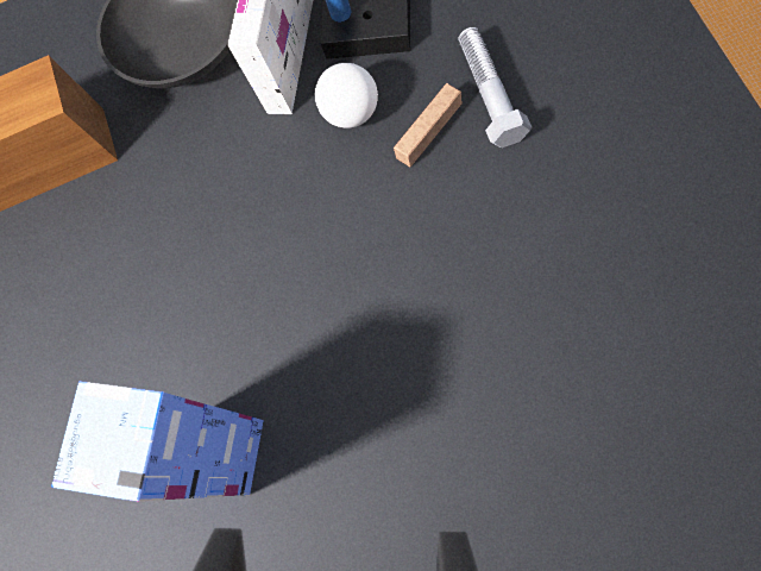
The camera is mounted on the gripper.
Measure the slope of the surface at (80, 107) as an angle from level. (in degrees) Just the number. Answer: 90
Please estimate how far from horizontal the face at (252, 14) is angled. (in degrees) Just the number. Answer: 0
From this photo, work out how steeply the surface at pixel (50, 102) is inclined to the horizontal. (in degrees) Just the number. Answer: 0
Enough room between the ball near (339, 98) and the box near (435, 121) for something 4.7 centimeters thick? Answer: no
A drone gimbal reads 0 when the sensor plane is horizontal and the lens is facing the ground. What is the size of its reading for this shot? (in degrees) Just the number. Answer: 19
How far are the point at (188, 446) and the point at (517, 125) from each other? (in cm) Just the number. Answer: 27.6
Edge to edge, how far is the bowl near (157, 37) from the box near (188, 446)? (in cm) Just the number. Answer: 23.0
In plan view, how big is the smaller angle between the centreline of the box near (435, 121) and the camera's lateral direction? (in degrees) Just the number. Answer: 52
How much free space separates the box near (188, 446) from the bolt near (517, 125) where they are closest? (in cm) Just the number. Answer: 23.3
